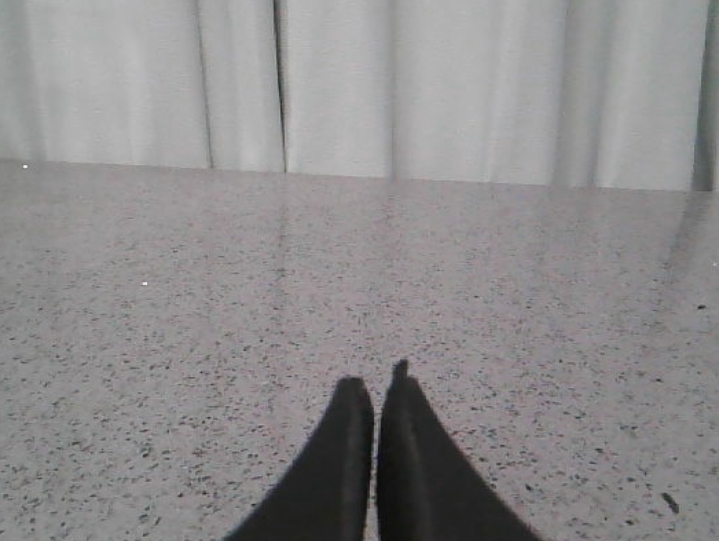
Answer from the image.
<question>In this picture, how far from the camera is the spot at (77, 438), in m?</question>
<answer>0.279 metres</answer>
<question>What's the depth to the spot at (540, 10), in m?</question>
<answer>0.589 metres</answer>
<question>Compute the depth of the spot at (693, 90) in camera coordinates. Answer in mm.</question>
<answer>632 millimetres</answer>
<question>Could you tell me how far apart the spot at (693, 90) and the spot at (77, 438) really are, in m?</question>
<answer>0.604 metres</answer>
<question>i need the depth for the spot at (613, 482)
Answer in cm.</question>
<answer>26.2 centimetres</answer>
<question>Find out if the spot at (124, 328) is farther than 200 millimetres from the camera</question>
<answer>yes</answer>
